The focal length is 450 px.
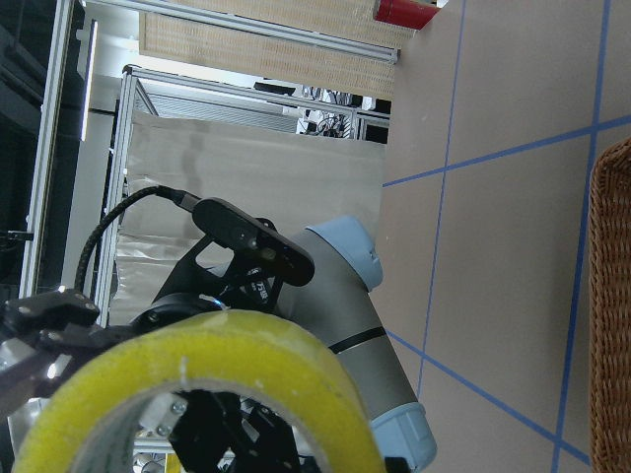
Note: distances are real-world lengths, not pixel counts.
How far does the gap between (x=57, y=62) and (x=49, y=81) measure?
0.06m

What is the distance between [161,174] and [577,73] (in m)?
1.53

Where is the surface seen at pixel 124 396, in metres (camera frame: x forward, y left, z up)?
(0.123, 0.052, -0.044)

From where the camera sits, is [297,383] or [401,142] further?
[401,142]

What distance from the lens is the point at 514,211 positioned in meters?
0.73

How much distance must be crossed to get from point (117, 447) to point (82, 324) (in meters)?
0.13

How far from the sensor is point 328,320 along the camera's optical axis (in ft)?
1.22

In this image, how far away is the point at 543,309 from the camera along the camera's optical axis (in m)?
0.64

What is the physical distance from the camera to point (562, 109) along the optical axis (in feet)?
2.11

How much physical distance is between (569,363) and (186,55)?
1.69 meters

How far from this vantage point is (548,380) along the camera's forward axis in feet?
2.01

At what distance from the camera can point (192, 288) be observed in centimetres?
32.2

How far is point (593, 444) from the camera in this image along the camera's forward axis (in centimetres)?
44.7

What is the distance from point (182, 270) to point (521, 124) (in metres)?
0.63

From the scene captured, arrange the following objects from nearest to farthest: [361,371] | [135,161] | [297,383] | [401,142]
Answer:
[297,383] → [361,371] → [401,142] → [135,161]

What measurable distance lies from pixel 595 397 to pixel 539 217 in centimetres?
29.0

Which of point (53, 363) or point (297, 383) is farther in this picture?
point (53, 363)

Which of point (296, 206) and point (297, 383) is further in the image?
point (296, 206)

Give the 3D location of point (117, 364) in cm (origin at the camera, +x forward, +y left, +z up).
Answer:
(12.7, 5.5, -3.6)

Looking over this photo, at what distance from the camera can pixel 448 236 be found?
3.060ft

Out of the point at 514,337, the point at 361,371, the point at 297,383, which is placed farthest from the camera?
the point at 514,337

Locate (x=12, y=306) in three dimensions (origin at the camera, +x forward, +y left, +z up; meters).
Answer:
(0.224, 0.150, -0.036)

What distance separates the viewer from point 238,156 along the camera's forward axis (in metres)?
1.87
